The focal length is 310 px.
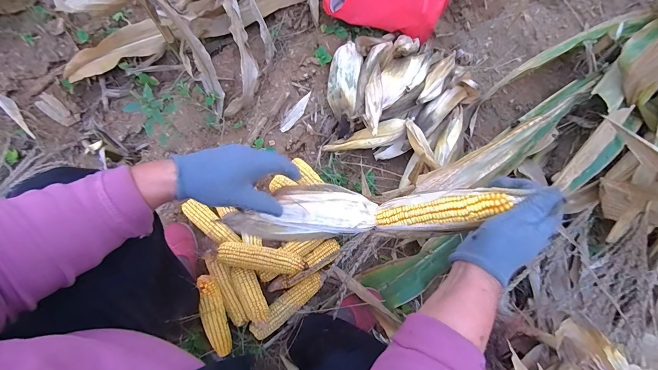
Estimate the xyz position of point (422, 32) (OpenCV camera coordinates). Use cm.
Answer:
(25.0, -41.0, 84.2)

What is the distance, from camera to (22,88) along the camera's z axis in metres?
0.98

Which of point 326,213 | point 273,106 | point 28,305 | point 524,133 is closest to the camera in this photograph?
point 28,305

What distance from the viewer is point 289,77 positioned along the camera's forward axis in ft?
2.74

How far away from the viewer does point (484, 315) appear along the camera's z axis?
0.31 meters

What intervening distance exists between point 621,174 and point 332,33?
74.8 cm

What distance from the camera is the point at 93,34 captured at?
1009 millimetres

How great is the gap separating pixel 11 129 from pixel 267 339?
3.334ft

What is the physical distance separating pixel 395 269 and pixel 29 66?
4.088 ft

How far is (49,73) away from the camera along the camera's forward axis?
0.97 meters

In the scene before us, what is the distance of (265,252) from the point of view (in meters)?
0.67

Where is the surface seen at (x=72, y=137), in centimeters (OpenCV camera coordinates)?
(-81.5, -15.2, 100.0)

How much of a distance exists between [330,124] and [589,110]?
639mm

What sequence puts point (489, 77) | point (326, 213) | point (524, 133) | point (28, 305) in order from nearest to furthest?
point (28, 305) < point (326, 213) < point (524, 133) < point (489, 77)

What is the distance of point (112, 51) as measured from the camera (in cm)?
89.0

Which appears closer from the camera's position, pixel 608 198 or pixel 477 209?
pixel 477 209

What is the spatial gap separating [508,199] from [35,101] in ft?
4.37

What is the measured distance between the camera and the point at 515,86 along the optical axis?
2.912ft

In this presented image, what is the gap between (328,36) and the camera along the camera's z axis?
0.87 meters

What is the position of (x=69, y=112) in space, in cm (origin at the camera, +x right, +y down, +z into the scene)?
(-84.3, -23.6, 102.2)

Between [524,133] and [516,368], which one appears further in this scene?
[524,133]

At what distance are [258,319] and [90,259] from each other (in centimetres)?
41.1

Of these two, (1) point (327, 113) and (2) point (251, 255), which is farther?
(1) point (327, 113)
